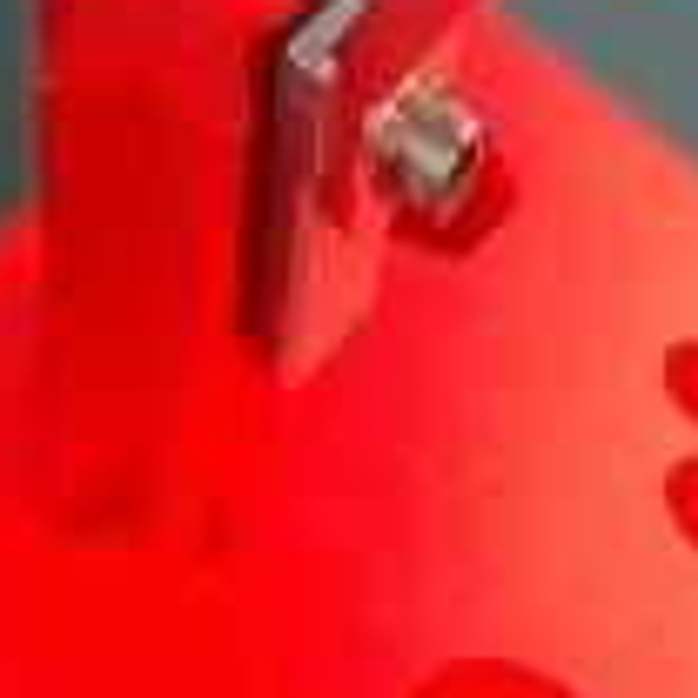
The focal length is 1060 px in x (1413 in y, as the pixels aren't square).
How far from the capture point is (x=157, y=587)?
14.4 centimetres

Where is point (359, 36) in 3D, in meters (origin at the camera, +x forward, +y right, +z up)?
(0.117, 0.001, 0.025)

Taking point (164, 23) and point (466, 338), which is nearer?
point (164, 23)

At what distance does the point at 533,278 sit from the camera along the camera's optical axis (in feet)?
0.624

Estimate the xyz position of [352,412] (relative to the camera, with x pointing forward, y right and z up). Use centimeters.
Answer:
(16.6, 0.0, -0.8)

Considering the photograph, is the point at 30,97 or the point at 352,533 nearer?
the point at 352,533

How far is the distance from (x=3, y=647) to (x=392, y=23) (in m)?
0.077

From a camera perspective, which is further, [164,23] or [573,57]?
[573,57]

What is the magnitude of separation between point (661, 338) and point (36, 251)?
0.106 metres

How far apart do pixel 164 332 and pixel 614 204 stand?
10.4cm

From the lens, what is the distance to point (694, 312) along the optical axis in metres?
0.195

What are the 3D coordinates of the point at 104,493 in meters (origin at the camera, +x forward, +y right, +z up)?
(0.145, -0.034, -0.015)

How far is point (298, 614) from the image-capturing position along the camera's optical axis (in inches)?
5.78

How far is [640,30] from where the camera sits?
0.333 m

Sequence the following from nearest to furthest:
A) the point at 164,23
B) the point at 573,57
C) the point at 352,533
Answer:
the point at 164,23 < the point at 352,533 < the point at 573,57

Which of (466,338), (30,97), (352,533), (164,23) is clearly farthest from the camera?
(30,97)

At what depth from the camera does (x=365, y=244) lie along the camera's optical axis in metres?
0.134

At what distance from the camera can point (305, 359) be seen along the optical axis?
0.435 ft

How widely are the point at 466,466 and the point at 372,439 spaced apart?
1.5 centimetres

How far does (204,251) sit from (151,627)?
1.71 inches

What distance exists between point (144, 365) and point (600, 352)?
83 millimetres

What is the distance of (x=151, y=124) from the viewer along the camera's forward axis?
0.386 feet

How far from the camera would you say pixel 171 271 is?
12.5cm
